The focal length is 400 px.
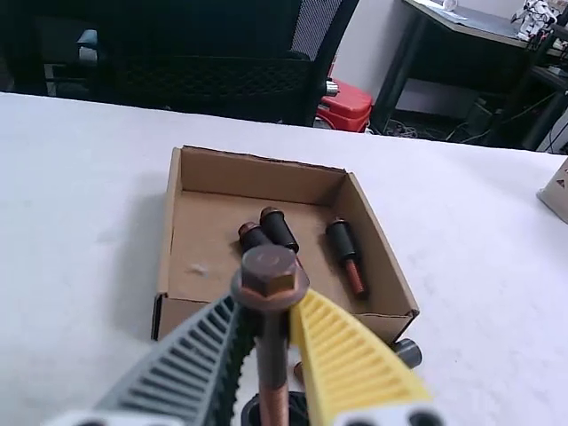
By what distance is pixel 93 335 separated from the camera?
0.751ft

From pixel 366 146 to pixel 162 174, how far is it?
276 millimetres

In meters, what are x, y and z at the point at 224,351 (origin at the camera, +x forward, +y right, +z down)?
(0.099, -0.014, 0.033)

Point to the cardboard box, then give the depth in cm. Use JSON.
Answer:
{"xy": [266, 177], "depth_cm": 34.8}

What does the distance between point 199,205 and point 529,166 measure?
1.707ft

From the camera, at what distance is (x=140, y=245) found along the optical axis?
0.962 ft

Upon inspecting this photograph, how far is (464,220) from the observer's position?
0.430 metres

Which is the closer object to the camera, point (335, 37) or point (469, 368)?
point (469, 368)

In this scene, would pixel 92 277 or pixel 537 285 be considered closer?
pixel 92 277

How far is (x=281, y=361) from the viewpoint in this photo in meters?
0.125

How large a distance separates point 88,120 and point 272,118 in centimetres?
44.1

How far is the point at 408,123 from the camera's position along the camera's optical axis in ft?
7.092

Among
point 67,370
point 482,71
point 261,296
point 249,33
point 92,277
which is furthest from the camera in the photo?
point 482,71

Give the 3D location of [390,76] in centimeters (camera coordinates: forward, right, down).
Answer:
(196.2, 52.1, -68.0)

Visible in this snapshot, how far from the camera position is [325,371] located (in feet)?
0.294

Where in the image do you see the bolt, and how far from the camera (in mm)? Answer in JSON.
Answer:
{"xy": [270, 276], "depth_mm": 109}

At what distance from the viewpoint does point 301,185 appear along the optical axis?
14.05 inches

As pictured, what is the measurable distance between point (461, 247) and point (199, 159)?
0.260m

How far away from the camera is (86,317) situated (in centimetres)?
23.8
